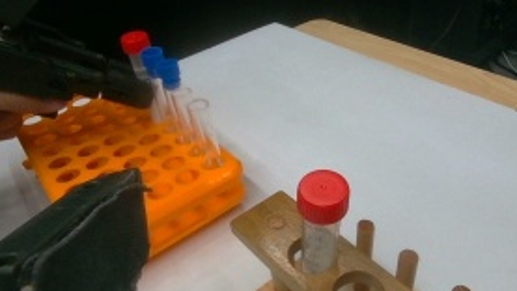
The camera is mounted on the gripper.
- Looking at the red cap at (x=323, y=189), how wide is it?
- 19 millimeters
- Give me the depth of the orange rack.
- 347 millimeters
